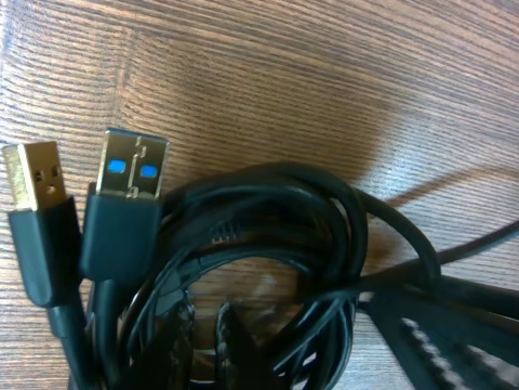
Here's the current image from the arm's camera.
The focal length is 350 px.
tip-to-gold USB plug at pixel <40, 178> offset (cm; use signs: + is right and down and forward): (-3, -4, 0)
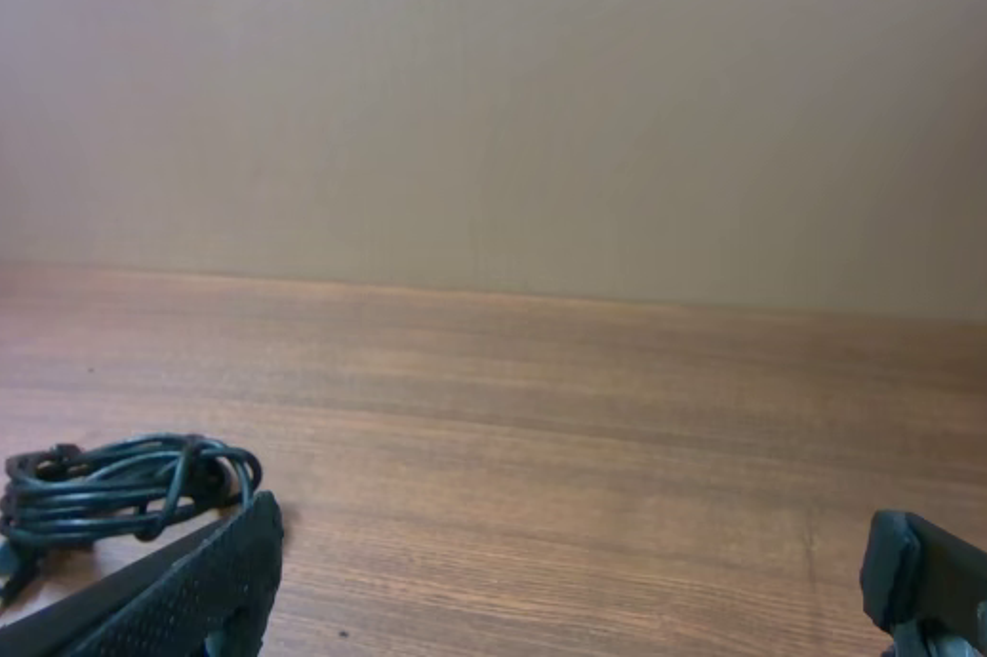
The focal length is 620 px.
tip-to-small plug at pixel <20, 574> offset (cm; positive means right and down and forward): (-29, 18, 15)
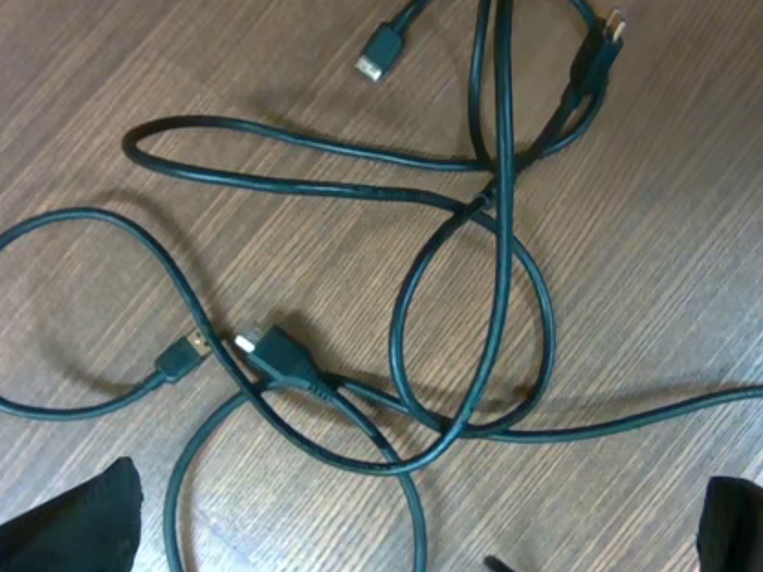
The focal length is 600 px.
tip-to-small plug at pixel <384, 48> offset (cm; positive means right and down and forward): (-2, -6, 25)
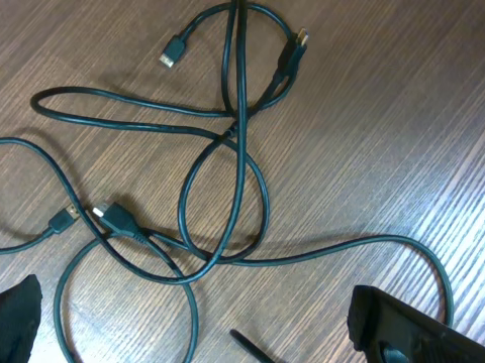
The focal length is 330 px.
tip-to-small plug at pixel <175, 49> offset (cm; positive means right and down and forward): (-2, -6, 25)
